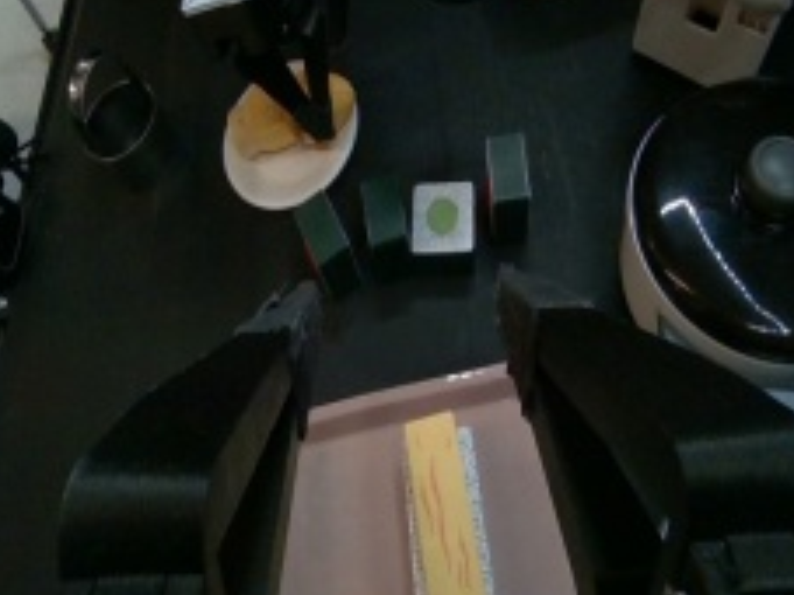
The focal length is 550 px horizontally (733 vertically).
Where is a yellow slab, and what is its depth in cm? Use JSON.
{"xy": [452, 530], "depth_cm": 24.6}
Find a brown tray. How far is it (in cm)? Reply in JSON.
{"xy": [337, 540], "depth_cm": 28.6}
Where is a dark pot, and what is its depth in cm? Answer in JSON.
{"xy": [757, 190], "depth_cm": 23.5}
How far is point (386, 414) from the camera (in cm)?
30.4
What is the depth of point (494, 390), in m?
0.30
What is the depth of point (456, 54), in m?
0.41
